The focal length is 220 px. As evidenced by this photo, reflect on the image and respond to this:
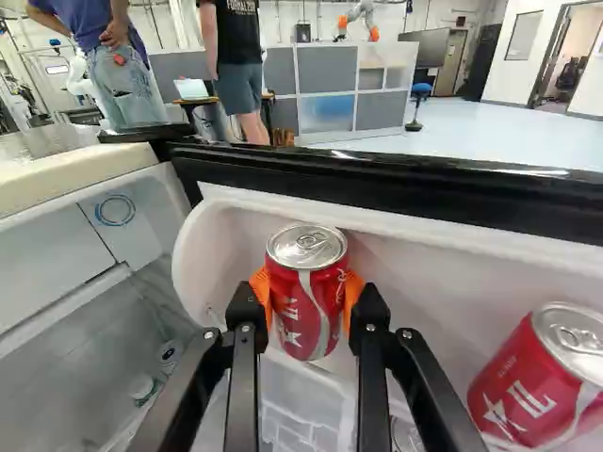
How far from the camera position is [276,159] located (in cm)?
17.0

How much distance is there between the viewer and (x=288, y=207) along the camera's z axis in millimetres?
174

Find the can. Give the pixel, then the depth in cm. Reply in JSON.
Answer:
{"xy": [305, 316], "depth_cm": 14.2}

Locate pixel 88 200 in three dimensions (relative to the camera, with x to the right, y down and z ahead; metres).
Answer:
(-0.243, -0.038, 0.245)

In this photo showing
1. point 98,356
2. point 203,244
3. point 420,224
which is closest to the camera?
point 420,224

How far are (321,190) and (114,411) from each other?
58.9 cm

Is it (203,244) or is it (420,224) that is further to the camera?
(203,244)

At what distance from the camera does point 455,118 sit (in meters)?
4.604

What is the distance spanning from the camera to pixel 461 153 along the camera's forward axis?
2719mm

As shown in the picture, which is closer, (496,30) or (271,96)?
(271,96)

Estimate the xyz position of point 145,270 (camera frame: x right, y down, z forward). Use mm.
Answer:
(-333, 73, 457)

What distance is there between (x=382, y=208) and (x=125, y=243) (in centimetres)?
32.1

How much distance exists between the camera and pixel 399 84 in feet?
10.859

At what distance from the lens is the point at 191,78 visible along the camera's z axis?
2561 mm

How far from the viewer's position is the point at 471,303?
5.92 inches

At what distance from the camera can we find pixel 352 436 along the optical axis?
0.716ft

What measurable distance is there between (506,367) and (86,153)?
0.331m

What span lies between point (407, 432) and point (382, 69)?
3974 mm
